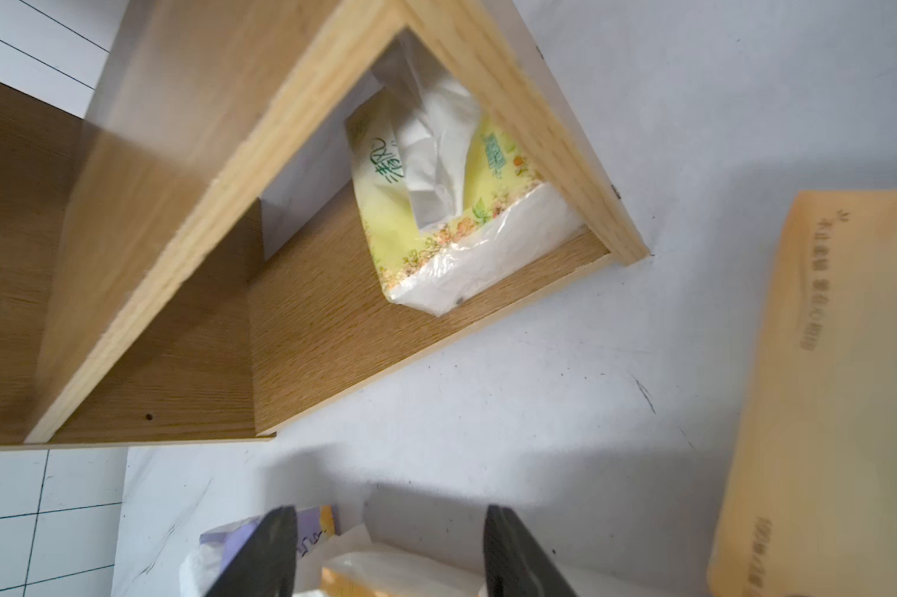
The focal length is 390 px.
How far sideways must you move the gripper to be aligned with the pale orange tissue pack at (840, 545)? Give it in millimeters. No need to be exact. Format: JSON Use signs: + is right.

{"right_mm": 107}

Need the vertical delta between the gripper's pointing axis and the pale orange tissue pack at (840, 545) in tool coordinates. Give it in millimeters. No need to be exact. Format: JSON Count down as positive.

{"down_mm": 2}

